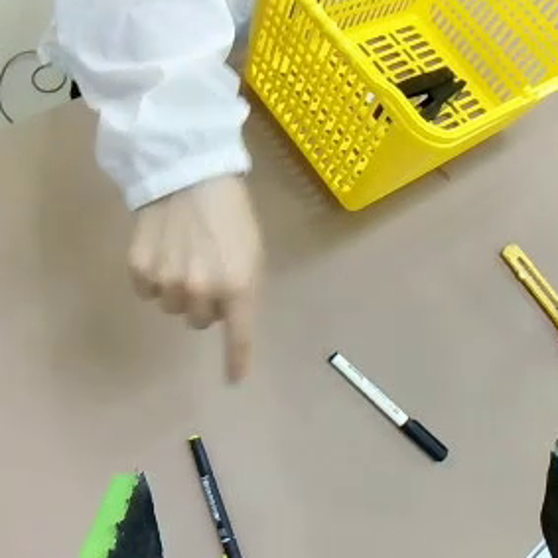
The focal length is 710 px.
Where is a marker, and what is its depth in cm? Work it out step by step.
Location: (385, 409)
Endpoints: (329, 356), (445, 458)
Size in pixels = sqrt((445 - 329)^2 + (458 - 356)^2) = 154 px
Real size ≈ 13.8 cm
Distance = focal length * real size / size in pixels = 710 * 13.8 / 154 = 63.6 cm
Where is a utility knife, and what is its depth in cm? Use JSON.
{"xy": [547, 302], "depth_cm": 72.4}
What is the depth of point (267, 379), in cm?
59.5
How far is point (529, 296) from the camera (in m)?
0.730
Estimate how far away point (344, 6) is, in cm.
74.6
